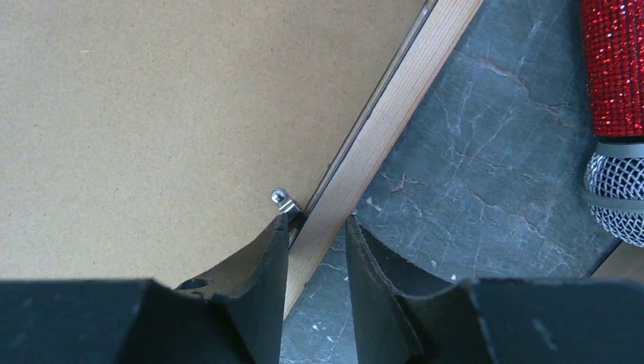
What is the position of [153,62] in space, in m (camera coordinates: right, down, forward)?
(-0.072, -0.052, 0.139)

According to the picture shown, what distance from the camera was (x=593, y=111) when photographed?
0.135m

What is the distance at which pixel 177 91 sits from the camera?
142 mm

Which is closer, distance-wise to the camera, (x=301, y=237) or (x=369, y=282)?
(x=369, y=282)

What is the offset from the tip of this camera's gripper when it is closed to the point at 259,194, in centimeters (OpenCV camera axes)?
(-2.7, -1.2, 0.3)

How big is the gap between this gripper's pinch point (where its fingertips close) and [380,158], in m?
0.041

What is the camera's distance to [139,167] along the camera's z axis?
149 millimetres

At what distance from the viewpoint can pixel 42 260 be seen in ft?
0.519

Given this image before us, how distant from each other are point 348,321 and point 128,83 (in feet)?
0.514

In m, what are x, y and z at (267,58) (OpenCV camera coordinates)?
(-0.022, -0.053, 0.139)

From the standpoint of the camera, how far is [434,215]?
0.163 metres

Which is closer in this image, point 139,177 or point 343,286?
point 139,177

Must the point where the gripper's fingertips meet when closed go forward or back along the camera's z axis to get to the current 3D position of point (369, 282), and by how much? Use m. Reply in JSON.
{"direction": "back", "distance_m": 0.075}

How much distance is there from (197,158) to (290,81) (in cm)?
5.4

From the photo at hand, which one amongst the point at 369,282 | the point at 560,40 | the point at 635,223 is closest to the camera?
the point at 369,282

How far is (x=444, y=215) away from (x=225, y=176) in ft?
0.354

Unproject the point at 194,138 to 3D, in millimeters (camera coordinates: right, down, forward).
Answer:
(-56, -20, 146)

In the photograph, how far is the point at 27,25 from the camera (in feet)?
0.448

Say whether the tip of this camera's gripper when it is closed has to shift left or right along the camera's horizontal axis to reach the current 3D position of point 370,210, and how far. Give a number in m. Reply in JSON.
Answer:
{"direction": "right", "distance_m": 0.026}

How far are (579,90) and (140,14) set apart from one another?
0.198 metres

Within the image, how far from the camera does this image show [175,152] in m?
0.147

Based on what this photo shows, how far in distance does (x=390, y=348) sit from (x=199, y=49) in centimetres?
13.4

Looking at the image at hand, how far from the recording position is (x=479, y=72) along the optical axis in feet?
0.490

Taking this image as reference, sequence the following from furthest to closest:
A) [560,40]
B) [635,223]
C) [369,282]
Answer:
[560,40] > [635,223] > [369,282]

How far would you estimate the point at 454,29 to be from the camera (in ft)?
0.390

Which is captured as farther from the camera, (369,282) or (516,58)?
(516,58)

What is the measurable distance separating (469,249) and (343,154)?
0.282 feet
